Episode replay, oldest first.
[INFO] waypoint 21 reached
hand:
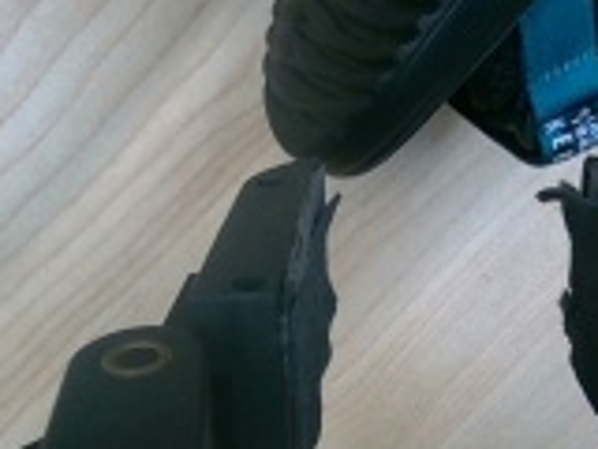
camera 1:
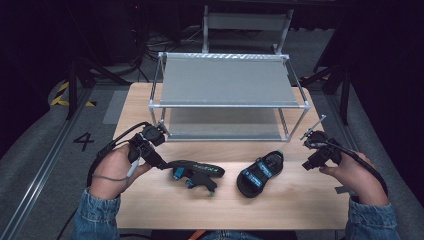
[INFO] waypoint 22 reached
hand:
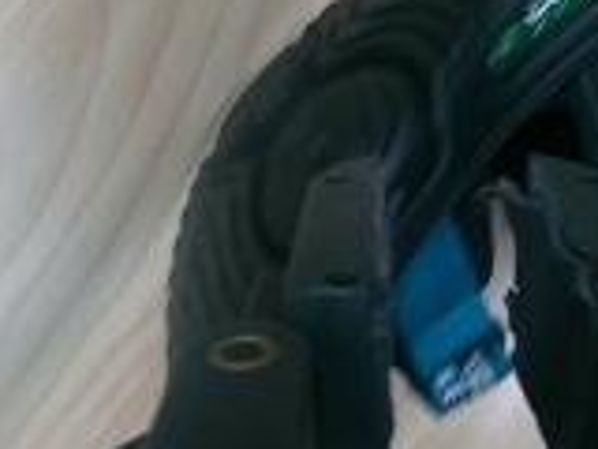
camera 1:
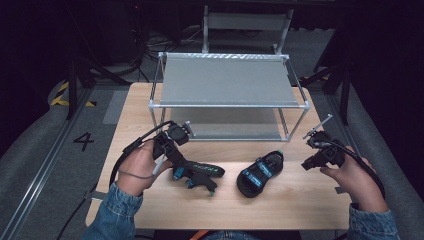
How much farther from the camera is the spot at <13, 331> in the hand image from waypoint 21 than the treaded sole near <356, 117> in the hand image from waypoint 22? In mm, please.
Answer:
83 millimeters.
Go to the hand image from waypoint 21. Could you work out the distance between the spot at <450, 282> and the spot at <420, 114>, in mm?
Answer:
81 millimeters.
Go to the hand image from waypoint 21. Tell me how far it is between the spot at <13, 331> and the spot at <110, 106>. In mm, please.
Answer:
66 millimeters.
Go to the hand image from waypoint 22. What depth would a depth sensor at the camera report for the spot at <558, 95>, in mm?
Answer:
157 millimeters.
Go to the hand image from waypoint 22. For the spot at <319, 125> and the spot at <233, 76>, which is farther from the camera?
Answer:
The spot at <233, 76>.
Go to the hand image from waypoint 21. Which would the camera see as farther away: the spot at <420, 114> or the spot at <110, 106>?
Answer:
The spot at <110, 106>.
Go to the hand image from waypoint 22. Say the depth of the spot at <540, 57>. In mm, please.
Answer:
150 millimeters.
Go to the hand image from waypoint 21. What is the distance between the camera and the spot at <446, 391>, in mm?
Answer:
225 millimeters.
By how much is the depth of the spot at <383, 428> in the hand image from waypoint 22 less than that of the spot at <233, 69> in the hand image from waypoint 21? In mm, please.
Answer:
133 millimeters.
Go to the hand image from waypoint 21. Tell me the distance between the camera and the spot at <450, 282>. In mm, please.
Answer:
222 millimeters.
